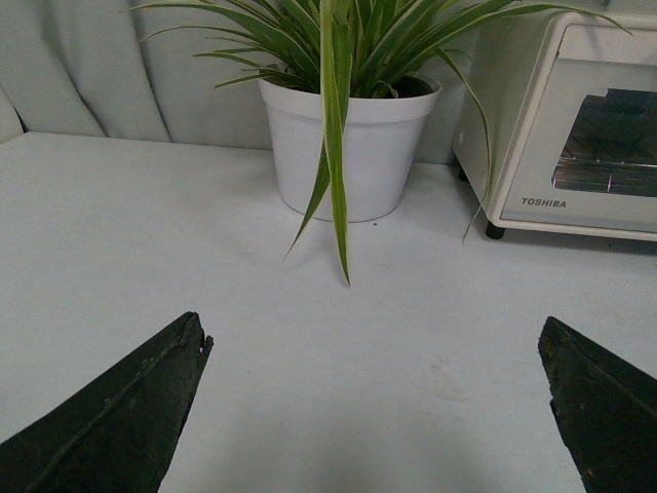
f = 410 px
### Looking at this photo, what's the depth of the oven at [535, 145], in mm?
Roughly 328 millimeters from the viewpoint.

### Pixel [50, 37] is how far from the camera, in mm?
Pixel [50, 37] sits about 492 millimeters away.

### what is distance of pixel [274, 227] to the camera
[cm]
It's about 40.7 centimeters away.

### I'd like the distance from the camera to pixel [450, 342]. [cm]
Maybe 28.8 centimeters.

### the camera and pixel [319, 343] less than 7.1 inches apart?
no

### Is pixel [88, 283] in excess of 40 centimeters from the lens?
no

